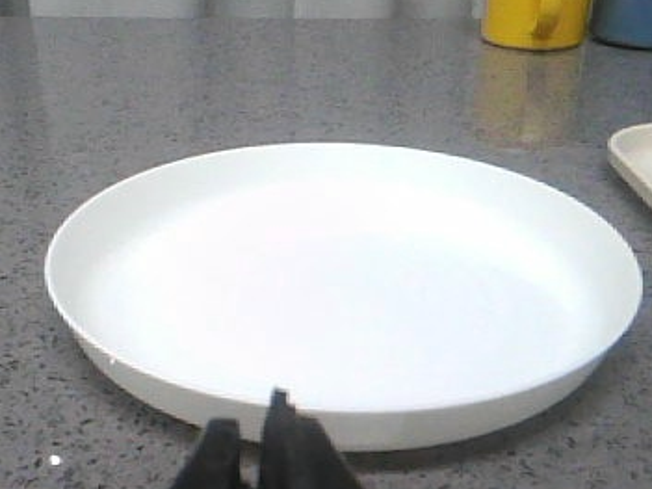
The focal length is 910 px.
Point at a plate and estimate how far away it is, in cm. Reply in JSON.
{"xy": [428, 296], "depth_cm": 30.5}
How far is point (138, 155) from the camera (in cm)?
42.9
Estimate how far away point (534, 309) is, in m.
0.295
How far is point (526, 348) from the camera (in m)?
0.274
